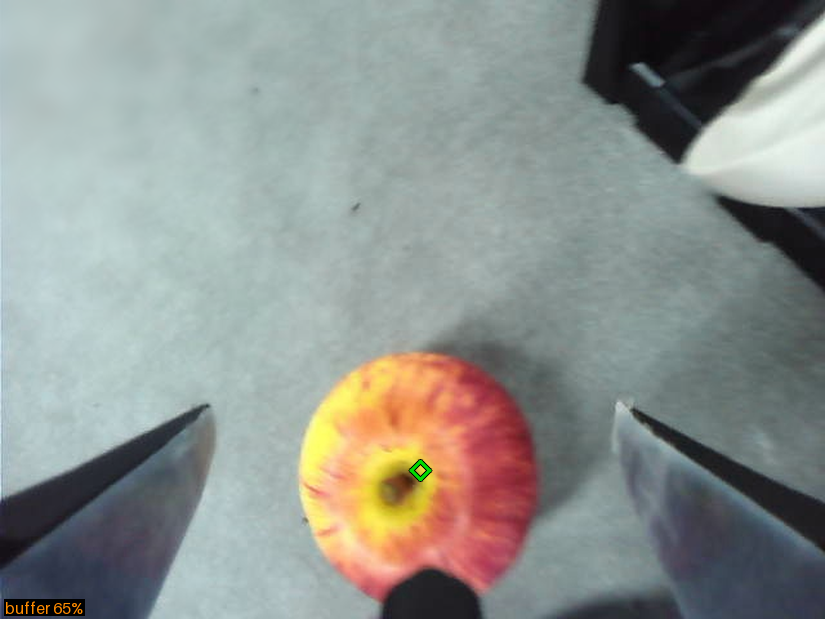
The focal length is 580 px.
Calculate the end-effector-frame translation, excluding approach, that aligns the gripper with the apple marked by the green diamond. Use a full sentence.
Getting the TCP in line with the apple marked by the green diamond takes 0 mm to the left and 24 mm down.

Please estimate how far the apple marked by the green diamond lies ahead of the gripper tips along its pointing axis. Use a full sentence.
The remaining forward travel before the fingers are even with the apple marked by the green diamond is 13 mm.

